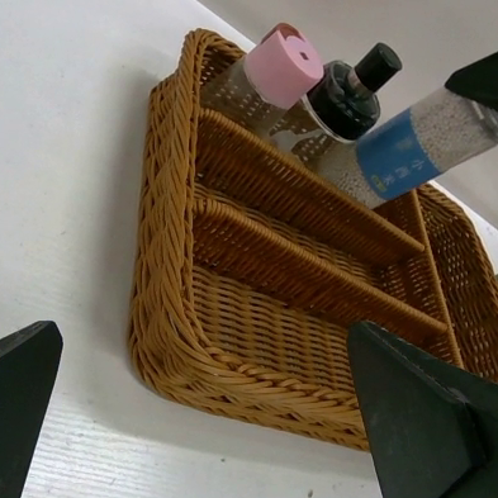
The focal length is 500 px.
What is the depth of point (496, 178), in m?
0.775
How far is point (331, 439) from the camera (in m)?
0.336
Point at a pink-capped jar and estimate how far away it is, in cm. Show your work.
Pixel: (265, 84)
Edge pixels: (227, 117), (305, 39)
Size in the image = √((305 - 227)² + (117 - 39)²) = 110 px
True size ≈ 7.4 cm
Depth = focal length × true size / size in the image = 500 × 7.4 / 110 = 33.6 cm
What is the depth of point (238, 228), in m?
0.299
